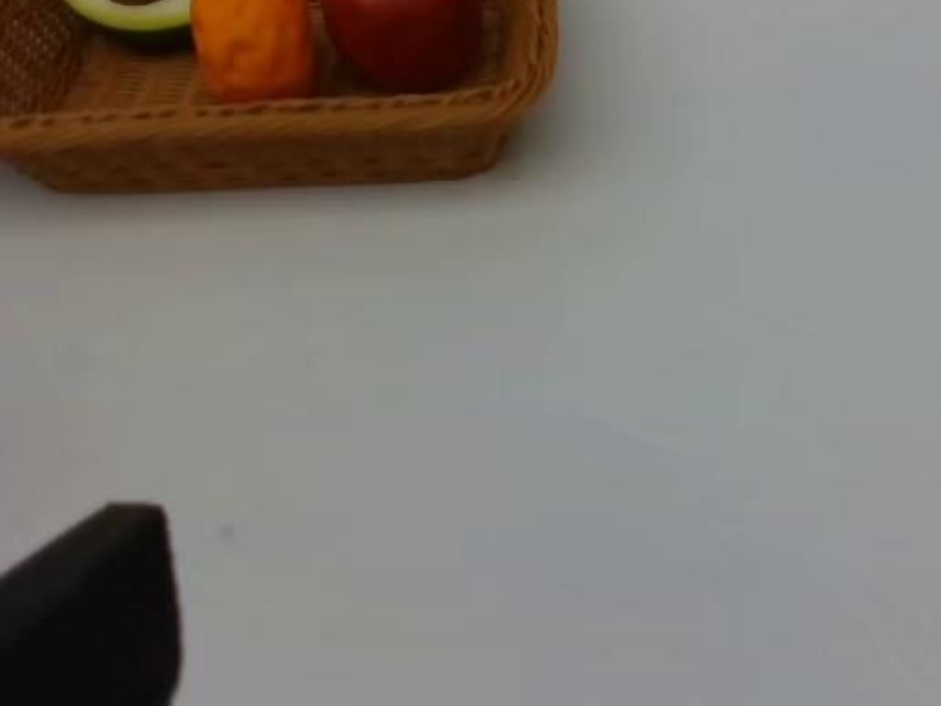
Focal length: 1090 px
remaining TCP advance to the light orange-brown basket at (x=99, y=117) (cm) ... 38.8
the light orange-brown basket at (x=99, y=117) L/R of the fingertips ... left
